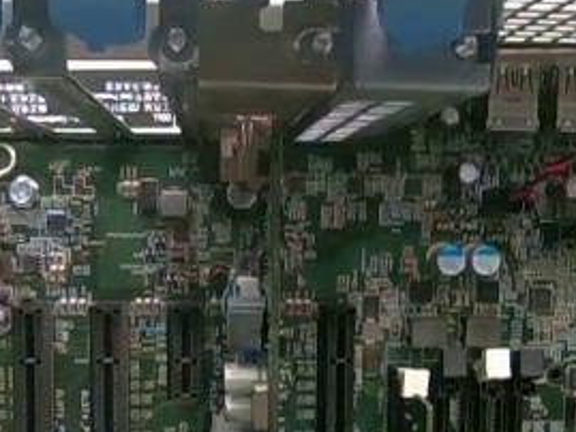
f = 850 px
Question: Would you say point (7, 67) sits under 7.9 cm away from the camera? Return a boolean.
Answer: false

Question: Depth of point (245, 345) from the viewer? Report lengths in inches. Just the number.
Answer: 6.7

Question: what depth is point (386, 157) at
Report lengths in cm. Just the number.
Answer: 23.3

